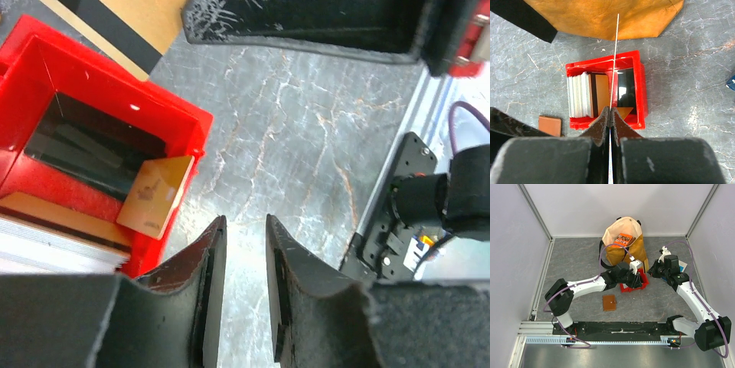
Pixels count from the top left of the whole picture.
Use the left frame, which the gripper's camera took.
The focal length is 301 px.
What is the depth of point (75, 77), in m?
0.195
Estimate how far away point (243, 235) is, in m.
0.293
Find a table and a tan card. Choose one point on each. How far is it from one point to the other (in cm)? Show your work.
Table: pixel (307, 154), depth ≈ 33.9 cm
Tan card: pixel (157, 195), depth ≈ 19.6 cm
Gap across the image ≈ 13.2 cm
Depth gap = 33.9 - 19.6 = 14.3 cm
Total distance = sqrt(gap across the image^2 + depth gap^2) = sqrt(13.2^2 + 14.3^2) = 19.5 cm
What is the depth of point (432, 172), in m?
0.426
